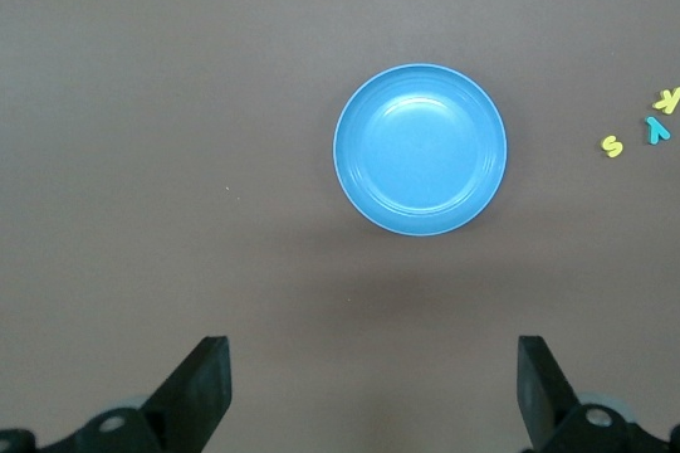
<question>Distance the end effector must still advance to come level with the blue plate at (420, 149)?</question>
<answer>0.409 m.</answer>
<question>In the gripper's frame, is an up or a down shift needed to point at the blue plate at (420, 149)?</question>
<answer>Up.</answer>
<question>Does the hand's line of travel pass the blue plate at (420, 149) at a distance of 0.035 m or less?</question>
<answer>No.</answer>
